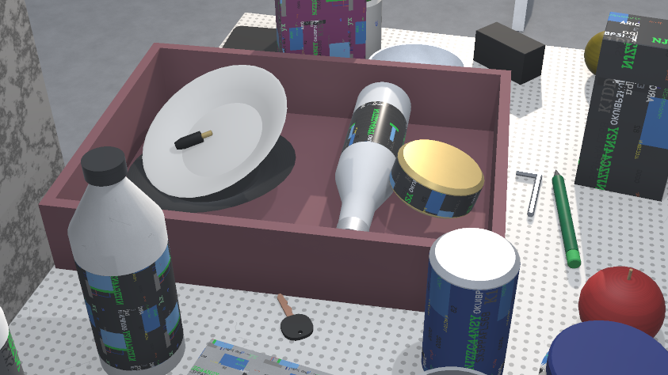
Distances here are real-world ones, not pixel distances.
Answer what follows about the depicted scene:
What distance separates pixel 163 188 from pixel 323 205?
0.158 m

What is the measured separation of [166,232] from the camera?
65.4 centimetres

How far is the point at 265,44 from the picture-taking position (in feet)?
3.713

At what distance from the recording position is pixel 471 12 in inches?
114.26

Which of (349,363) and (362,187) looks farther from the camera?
(362,187)

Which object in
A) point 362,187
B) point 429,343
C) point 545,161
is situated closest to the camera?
point 429,343

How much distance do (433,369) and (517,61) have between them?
22.03 inches

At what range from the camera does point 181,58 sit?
0.992 metres

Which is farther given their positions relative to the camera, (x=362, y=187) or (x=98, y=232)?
(x=362, y=187)

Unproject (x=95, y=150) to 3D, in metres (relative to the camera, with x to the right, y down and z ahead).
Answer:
(-0.167, -0.026, 0.618)

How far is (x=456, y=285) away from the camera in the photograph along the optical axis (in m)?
0.618

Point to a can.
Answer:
(469, 301)

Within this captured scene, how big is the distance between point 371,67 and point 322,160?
116mm

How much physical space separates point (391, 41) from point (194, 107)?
354 millimetres

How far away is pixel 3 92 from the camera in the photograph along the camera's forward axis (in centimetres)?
130.5

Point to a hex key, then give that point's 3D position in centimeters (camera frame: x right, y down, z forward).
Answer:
(535, 188), at (20.4, 0.1, 88.9)

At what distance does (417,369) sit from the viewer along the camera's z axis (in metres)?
0.710

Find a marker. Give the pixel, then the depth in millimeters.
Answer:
[566,221], 837 millimeters

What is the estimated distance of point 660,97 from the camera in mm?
815

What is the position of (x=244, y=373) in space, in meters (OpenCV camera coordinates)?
(-0.070, 0.145, 0.683)

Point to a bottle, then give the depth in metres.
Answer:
(371, 153), 0.842 metres
